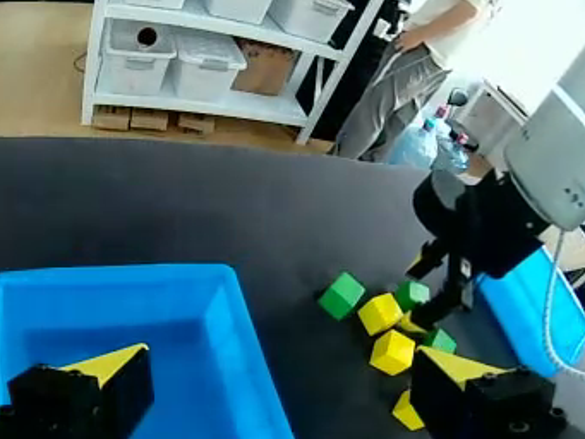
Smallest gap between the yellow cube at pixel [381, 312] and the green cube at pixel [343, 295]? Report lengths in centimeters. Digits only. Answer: 1.0
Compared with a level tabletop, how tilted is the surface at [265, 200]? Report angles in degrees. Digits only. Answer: 0
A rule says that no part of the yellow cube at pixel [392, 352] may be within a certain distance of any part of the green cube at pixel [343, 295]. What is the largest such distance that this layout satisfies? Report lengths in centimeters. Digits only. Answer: 4.0
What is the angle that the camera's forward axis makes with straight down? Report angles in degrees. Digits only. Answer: 49
